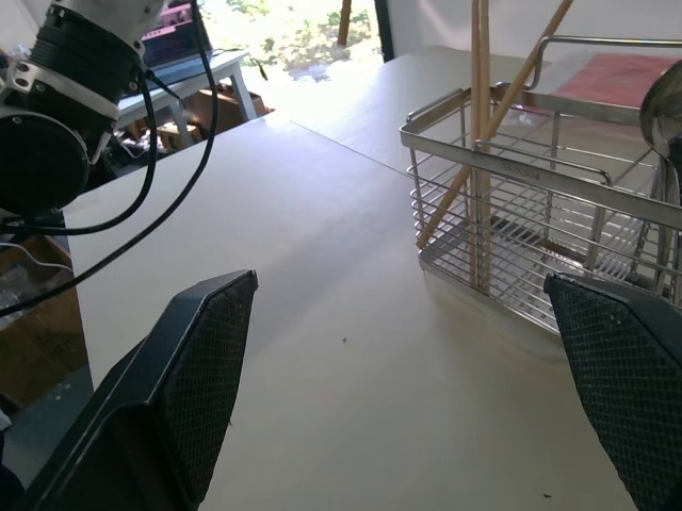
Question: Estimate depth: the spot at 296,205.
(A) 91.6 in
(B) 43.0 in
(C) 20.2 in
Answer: (C)

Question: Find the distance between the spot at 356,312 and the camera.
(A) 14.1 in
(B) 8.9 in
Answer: (A)

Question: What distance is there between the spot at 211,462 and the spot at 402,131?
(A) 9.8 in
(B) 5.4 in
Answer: (A)

